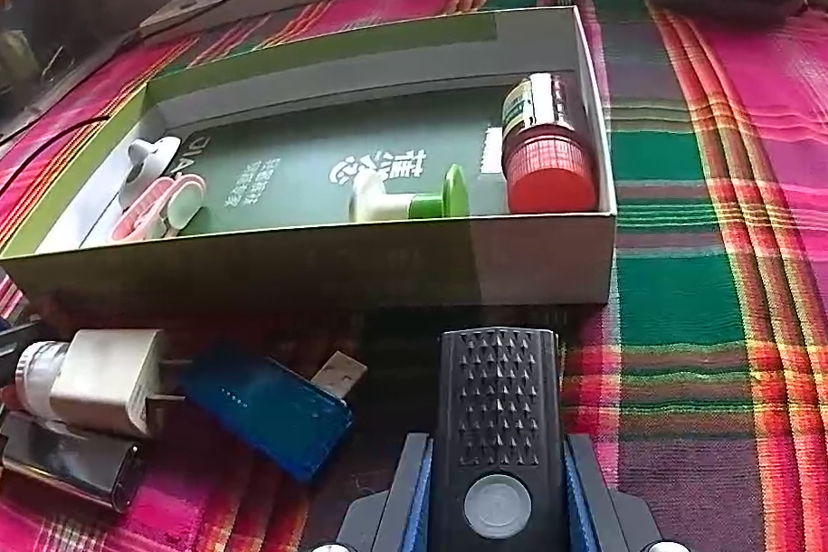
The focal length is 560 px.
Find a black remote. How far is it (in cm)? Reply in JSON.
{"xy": [500, 464], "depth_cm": 11.1}
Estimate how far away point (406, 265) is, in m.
0.156
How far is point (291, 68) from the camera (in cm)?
25.5
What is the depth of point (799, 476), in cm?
12.2
